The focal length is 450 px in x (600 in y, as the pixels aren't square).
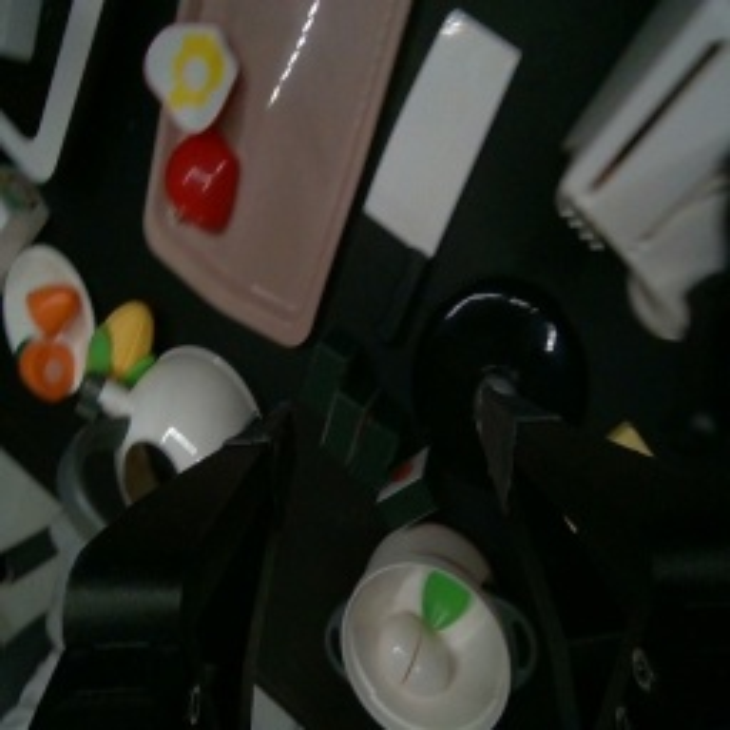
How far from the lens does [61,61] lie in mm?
325

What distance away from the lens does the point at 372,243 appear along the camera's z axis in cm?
31.5

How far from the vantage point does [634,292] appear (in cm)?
27.4

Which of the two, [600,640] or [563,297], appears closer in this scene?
[600,640]

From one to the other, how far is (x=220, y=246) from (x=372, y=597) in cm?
23.1

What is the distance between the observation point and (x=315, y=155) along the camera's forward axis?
314 mm

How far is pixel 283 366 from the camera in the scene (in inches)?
13.90

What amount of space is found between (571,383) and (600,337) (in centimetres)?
2.9

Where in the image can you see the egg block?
(195, 69)

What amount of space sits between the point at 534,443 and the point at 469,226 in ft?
0.671

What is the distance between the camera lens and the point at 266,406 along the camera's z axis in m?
0.364

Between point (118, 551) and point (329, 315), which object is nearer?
point (118, 551)

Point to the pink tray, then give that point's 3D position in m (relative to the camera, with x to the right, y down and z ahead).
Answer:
(286, 158), at (-0.058, -0.110, 0.321)

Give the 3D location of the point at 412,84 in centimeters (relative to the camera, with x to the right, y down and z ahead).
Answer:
(2.9, -13.5, 28.8)

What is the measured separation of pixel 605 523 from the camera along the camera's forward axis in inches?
3.18

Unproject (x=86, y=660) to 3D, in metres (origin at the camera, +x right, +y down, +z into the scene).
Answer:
(-0.044, 0.035, 0.069)

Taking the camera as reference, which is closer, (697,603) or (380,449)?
(697,603)

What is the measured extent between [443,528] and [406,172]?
0.623ft

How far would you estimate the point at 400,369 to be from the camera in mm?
321
